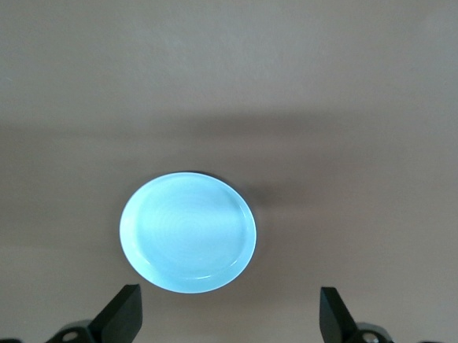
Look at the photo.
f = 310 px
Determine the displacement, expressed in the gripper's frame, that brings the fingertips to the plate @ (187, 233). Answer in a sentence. You'd move 8.1 cm to the left, 4.2 cm down and 26.9 cm forward.
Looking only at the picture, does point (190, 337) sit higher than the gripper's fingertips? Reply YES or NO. NO.
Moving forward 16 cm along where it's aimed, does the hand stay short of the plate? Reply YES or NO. YES
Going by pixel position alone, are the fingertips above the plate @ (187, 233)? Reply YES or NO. NO.
